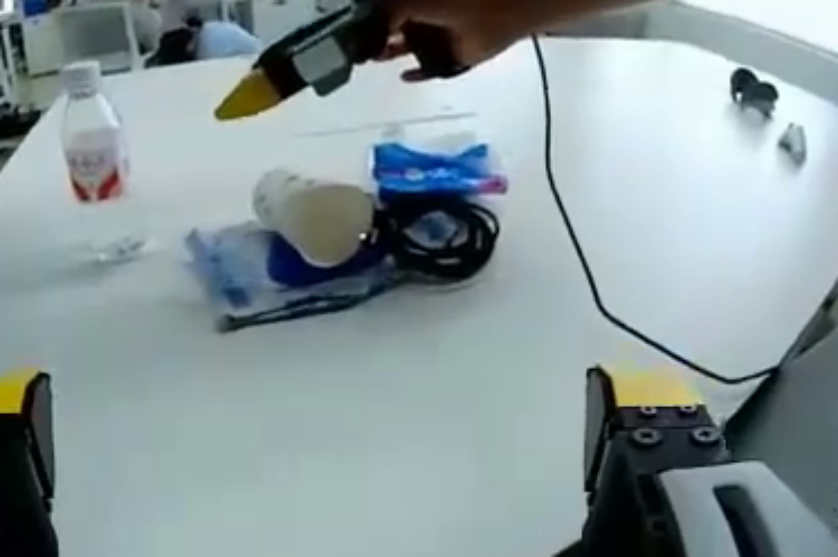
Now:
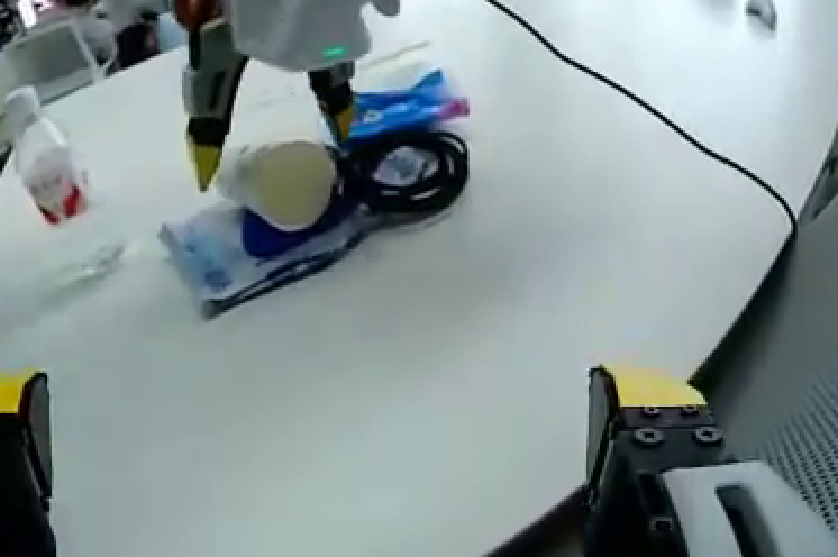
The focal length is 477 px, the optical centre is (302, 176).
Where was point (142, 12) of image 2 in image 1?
[190, 16]
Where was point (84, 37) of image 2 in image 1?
[133, 22]
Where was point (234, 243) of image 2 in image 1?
[259, 265]
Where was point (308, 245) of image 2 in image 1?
[332, 285]
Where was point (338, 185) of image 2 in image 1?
[371, 233]
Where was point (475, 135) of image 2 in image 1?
[507, 216]
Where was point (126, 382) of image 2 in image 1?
[127, 375]
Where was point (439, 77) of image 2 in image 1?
[483, 151]
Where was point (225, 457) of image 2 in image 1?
[217, 469]
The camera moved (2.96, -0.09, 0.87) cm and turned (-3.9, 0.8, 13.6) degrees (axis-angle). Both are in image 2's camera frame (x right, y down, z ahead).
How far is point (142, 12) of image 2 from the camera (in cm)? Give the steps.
Same point in image 1: (190, 16)
Lens distortion: too large to triangulate
Depth ≈ 266.4 cm
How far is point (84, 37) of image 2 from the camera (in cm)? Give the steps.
Same point in image 1: (133, 22)
Lens distortion: too large to triangulate
Depth ≈ 224.4 cm
